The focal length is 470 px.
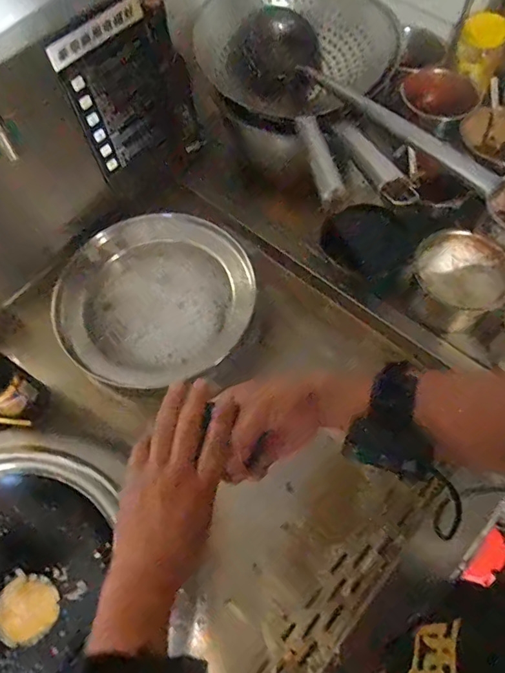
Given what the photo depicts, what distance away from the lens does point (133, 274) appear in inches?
32.32

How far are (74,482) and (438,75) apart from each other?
35.11 inches

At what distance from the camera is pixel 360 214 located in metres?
0.742

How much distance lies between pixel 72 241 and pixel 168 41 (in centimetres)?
34.9

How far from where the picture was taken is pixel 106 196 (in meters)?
0.794

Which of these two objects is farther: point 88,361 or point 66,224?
point 66,224

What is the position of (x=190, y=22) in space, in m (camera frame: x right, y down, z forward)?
(-0.105, -0.530, 0.795)

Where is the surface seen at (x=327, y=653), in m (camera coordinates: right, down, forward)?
(0.088, 0.373, 0.554)

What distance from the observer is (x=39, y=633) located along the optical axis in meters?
0.575

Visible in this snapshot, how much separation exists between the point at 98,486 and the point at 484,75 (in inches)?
37.97

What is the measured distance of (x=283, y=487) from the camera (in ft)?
2.166

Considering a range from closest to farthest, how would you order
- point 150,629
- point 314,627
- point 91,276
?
1. point 150,629
2. point 314,627
3. point 91,276

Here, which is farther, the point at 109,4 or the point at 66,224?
the point at 66,224

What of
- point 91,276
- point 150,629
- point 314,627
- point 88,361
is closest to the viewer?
point 150,629

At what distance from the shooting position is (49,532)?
617mm

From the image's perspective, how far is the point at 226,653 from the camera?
578 mm

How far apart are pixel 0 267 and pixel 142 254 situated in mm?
227

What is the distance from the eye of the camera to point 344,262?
29.99 inches

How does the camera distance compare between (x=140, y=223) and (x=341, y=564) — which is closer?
(x=341, y=564)

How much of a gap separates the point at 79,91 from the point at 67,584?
0.658 meters

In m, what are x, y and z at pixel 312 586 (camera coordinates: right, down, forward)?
(0.077, 0.321, 0.606)

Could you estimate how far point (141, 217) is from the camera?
79.6 cm

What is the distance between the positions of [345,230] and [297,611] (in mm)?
549
